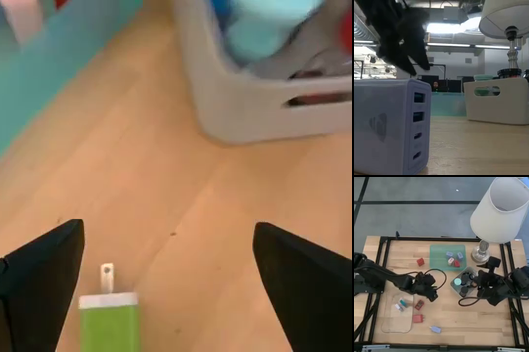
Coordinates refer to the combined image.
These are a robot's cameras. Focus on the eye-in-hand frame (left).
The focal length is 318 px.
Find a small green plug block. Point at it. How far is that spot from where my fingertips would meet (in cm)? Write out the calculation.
Where the fingertips would meet: at (167, 234), depth ≈ 11.0 cm
Small green plug block: at (108, 320), depth ≈ 16.4 cm
Ahead = object depth − fingertip depth = 16.4 − 11.0 = 5.4 cm
Right of the fingertips ≈ -2.5 cm
Down from the fingertips ≈ 5.4 cm
Total distance = √(ahead² + right² + down²) = √(5.4² + (-2.5)² + 5.4²) = 8.0 cm
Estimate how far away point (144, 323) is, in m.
0.19
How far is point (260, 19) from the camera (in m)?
0.15
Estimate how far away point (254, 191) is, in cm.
22.8
